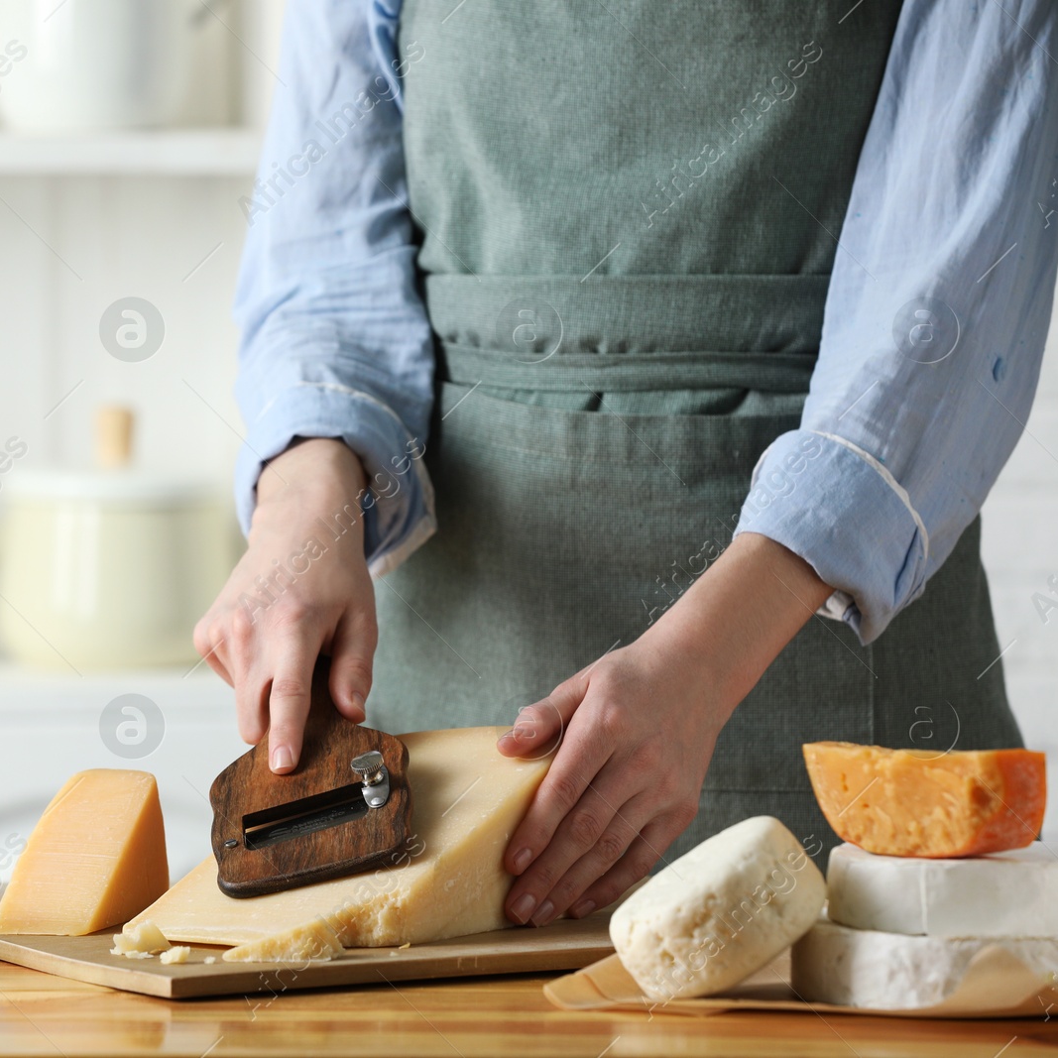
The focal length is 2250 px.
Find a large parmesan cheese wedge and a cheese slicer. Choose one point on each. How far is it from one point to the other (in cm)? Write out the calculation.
Large parmesan cheese wedge: pixel (395, 893), depth ≈ 103.4 cm
Cheese slicer: pixel (312, 804), depth ≈ 108.1 cm
Gap in the image plane ≈ 5.2 cm
Depth gap = 108.1 - 103.4 = 4.7 cm
Distance = √(gap in the image plane² + depth gap²) = √(5.2² + 4.7²) = 7.0 cm
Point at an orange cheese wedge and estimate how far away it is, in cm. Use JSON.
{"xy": [928, 796], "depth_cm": 94.7}
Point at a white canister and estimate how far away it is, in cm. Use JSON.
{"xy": [108, 570], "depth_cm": 193.2}
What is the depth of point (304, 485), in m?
1.263
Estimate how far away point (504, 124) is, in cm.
136.2
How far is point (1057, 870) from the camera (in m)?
0.937
